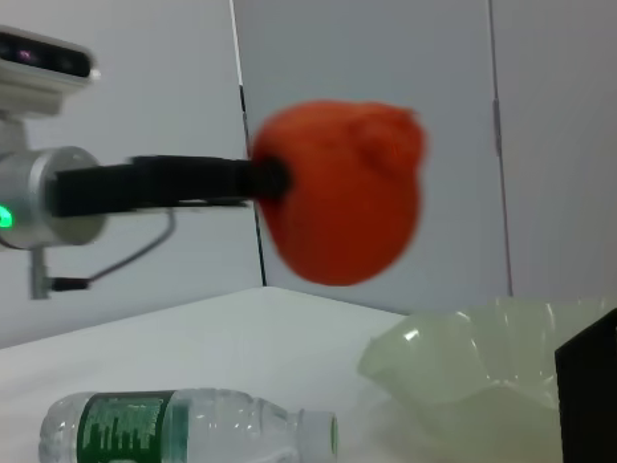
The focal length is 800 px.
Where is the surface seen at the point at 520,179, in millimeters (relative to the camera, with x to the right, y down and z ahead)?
(180, -44, 692)

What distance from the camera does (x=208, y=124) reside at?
997mm

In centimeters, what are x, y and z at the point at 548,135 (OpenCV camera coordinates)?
(19.4, -7.7, 66.2)

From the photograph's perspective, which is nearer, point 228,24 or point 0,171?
point 0,171

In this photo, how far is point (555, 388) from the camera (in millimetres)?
582

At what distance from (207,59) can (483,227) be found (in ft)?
1.423

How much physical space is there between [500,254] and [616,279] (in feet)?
0.370

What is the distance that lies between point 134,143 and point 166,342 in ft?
0.850

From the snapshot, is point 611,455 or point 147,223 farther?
point 147,223

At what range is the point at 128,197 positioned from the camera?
405 mm

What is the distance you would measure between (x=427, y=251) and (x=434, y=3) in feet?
0.774

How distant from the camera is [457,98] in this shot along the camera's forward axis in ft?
2.408

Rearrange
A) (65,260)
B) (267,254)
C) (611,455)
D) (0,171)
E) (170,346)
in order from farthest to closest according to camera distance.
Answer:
1. (267,254)
2. (65,260)
3. (170,346)
4. (0,171)
5. (611,455)

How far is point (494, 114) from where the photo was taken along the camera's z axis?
704 millimetres

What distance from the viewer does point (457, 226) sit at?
762 millimetres

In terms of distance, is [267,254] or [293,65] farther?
[267,254]

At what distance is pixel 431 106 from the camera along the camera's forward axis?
76.0 cm

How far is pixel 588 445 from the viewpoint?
13.28 inches

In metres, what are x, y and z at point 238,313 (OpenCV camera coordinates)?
(-0.081, 0.095, 0.921)

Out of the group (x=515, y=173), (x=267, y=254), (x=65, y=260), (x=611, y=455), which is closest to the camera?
(x=611, y=455)

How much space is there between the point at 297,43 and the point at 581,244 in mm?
407

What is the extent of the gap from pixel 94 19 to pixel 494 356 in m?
0.593

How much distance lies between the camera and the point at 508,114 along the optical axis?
690 millimetres
